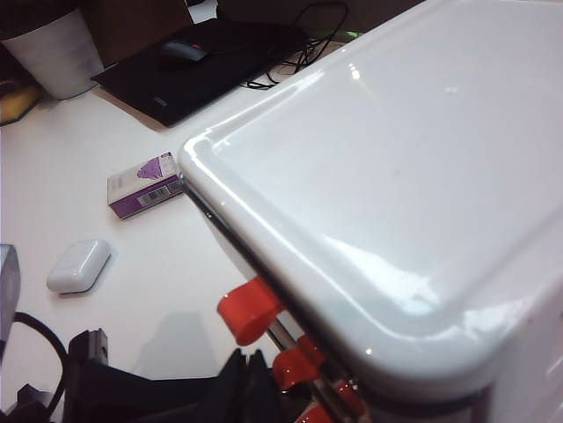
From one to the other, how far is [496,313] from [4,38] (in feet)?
3.02

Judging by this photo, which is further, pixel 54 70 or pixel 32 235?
pixel 54 70

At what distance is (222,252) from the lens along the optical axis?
1.129 ft

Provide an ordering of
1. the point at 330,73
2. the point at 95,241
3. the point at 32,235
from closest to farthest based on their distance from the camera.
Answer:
the point at 330,73 < the point at 95,241 < the point at 32,235

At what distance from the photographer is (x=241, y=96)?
578mm

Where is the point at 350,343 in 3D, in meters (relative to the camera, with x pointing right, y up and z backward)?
(0.012, -0.024, -0.073)

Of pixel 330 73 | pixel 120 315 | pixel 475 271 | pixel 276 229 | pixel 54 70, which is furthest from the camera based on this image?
pixel 54 70

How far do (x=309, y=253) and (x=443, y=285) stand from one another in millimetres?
30

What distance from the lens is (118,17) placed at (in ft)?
2.76

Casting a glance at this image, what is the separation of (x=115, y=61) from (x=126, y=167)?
48.5 cm

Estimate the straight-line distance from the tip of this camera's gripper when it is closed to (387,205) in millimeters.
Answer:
51

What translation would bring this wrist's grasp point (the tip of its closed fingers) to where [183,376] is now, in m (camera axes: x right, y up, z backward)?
(-0.059, -0.073, -0.170)

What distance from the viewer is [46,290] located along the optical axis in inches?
14.64

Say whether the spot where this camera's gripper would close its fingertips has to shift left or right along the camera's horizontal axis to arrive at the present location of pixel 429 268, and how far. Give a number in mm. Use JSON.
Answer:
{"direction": "right", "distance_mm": 37}

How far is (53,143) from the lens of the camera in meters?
0.65

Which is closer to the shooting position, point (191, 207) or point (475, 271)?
point (475, 271)

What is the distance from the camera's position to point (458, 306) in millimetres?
72

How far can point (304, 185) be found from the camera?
0.11 metres

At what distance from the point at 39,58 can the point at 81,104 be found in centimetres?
11.8

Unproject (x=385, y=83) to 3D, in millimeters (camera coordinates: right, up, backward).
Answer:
(36, 46, -145)

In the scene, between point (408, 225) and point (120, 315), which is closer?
point (408, 225)

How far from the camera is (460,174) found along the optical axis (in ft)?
0.32

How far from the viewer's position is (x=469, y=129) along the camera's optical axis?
0.11 m

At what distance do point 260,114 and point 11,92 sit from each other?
93.3cm

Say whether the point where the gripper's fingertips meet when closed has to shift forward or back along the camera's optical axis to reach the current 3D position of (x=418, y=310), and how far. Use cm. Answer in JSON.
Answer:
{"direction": "back", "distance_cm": 2.2}

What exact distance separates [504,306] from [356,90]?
99 millimetres

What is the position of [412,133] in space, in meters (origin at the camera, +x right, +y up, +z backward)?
(0.037, 0.022, -0.117)
